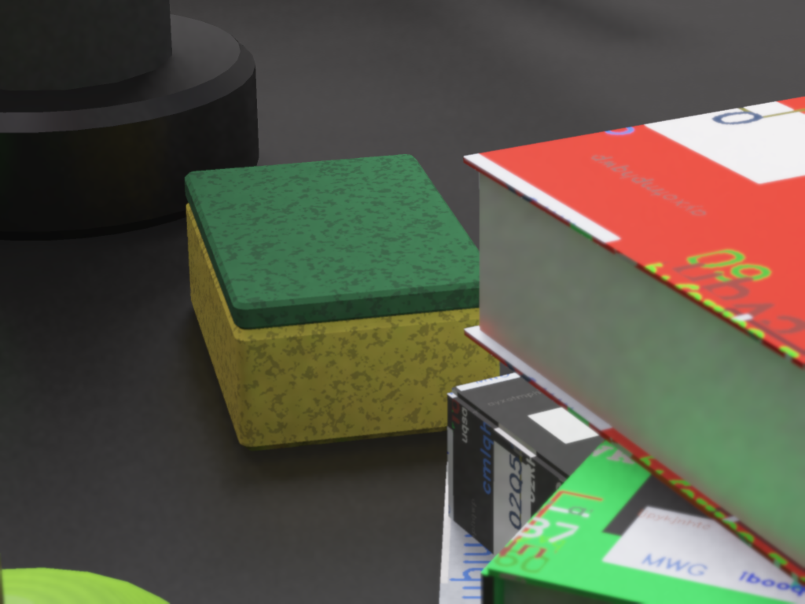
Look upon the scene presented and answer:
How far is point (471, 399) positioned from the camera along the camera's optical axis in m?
0.419

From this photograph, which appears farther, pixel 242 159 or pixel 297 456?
pixel 242 159

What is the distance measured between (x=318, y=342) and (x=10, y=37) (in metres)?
0.170

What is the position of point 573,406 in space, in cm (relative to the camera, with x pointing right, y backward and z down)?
(2.5, -33.9, 1.5)

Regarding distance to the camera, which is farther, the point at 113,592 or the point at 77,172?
the point at 77,172

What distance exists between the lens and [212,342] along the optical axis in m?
0.515

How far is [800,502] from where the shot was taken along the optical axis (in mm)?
291

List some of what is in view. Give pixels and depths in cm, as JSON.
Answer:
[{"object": "sponge", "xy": [333, 298], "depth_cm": 47.1}]

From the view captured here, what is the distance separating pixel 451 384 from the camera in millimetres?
484

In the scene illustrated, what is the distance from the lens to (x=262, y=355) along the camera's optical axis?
1.548ft

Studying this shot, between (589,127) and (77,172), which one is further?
(589,127)

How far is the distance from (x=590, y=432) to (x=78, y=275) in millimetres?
208

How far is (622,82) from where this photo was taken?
722 mm

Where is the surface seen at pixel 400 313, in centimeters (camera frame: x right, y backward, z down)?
(0.0, -47.5, 0.2)

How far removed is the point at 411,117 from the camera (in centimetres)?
69.2

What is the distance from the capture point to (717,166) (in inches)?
13.76

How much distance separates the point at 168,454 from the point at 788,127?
0.558ft

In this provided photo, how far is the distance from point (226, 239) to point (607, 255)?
190 mm
